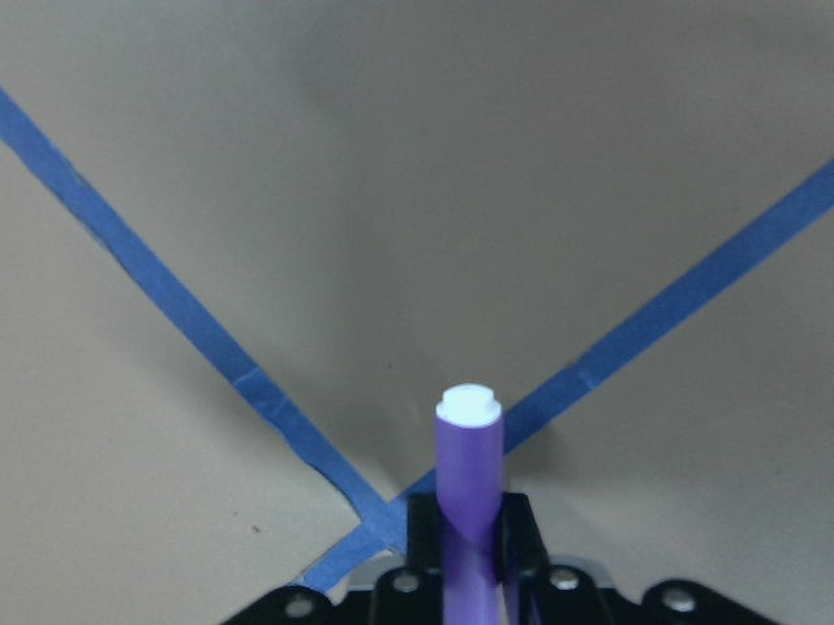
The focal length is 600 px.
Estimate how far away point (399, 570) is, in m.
0.118
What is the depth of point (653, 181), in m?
0.151
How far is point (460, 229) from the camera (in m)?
0.157
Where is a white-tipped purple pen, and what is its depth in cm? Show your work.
Position in the image: (471, 423)
Edges: (439, 504), (499, 504)
Size in pixels = 499 - 439 = 60 px
True size: about 1.5 cm
Depth = focal length * true size / size in pixels = 600 * 1.5 / 60 = 15.0 cm
